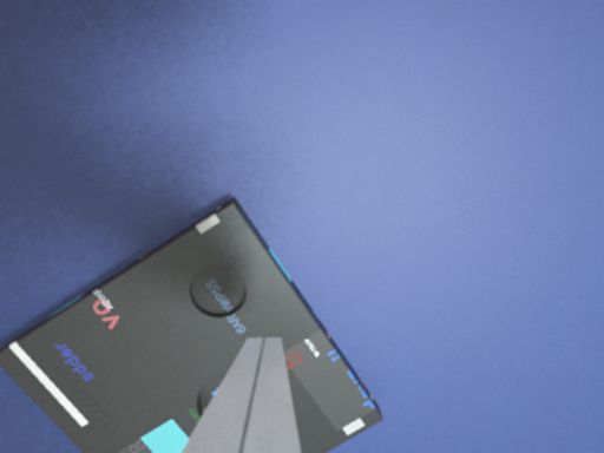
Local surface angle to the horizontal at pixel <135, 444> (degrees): 0°
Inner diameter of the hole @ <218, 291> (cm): 2 cm
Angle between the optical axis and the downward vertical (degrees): 15°
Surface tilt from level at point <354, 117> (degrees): 0°
